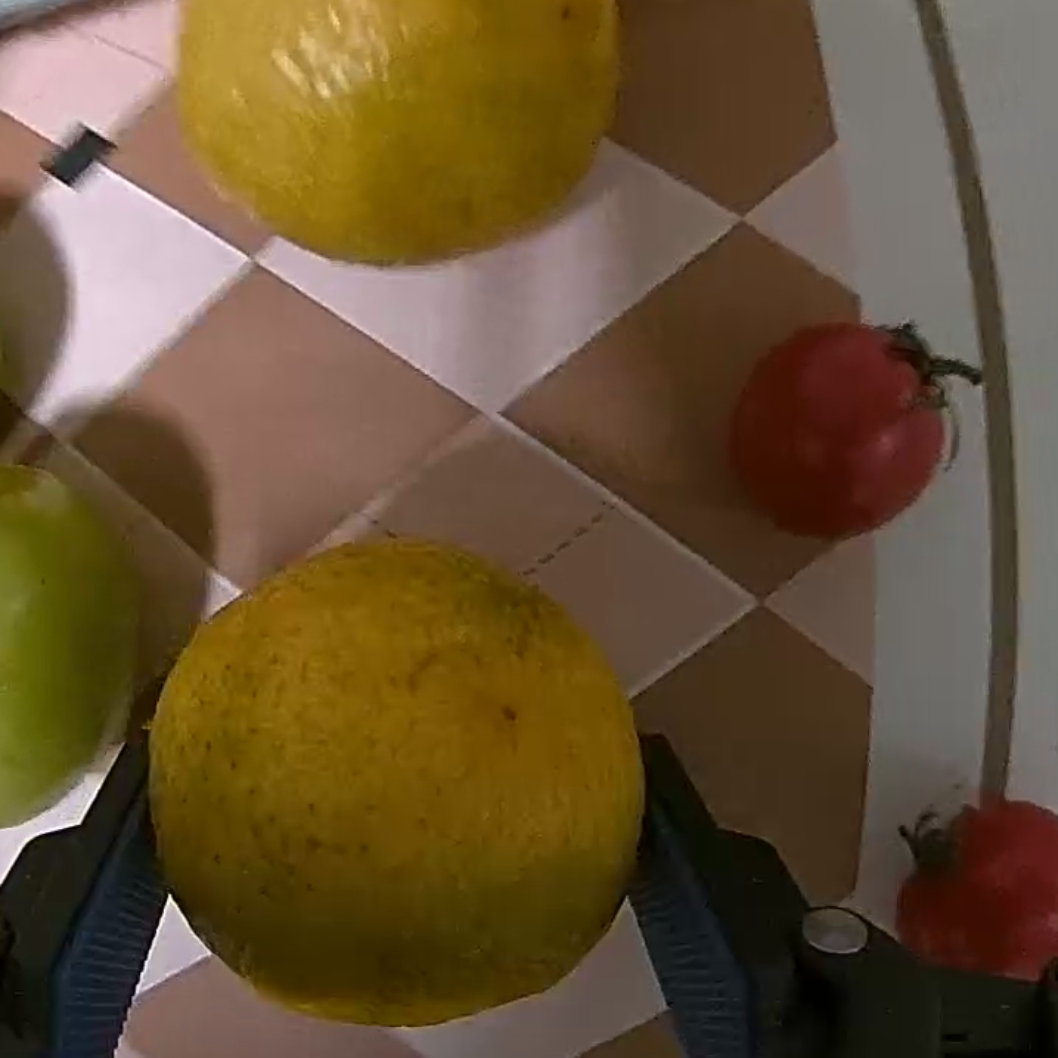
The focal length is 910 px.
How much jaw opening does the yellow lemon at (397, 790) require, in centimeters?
5.3 centimeters

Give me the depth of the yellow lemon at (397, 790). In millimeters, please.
83 millimeters

